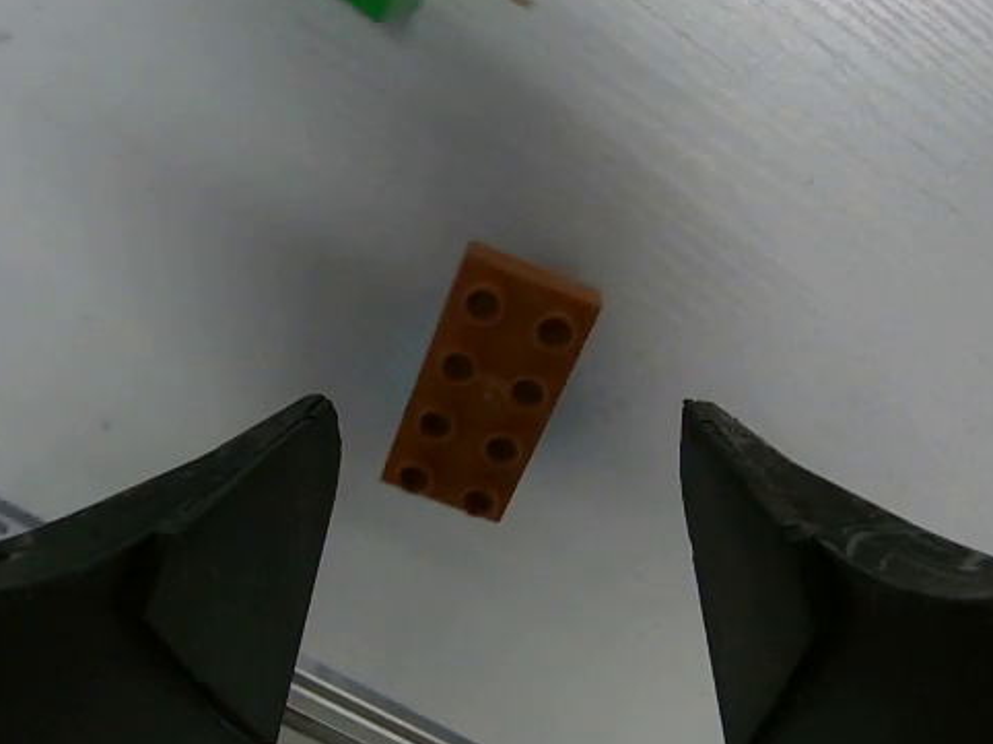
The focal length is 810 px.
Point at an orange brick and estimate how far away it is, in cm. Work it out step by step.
Location: (516, 320)
Edge pixels: (427, 360), (552, 409)
Apparent size = √((552 - 427)² + (409 - 360)²) = 134 px
True size ≈ 2.9 cm
Distance from the camera = focal length × true size / apparent size = 810 × 2.9 / 134 = 17.5 cm
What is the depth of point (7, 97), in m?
0.192
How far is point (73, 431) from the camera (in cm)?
23.4
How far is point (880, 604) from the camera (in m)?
0.062
